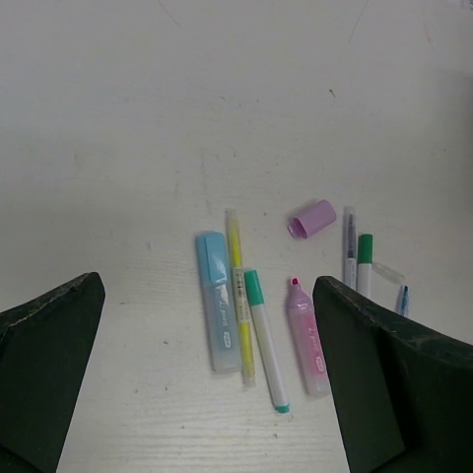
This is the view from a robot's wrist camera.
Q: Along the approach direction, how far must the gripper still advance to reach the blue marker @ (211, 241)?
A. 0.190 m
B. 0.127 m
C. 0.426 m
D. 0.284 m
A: B
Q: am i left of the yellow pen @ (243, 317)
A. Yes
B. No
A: A
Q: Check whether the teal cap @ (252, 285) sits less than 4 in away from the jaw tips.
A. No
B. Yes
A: A
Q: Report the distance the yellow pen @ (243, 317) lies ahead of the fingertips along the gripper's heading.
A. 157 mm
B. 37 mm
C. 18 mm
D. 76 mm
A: D
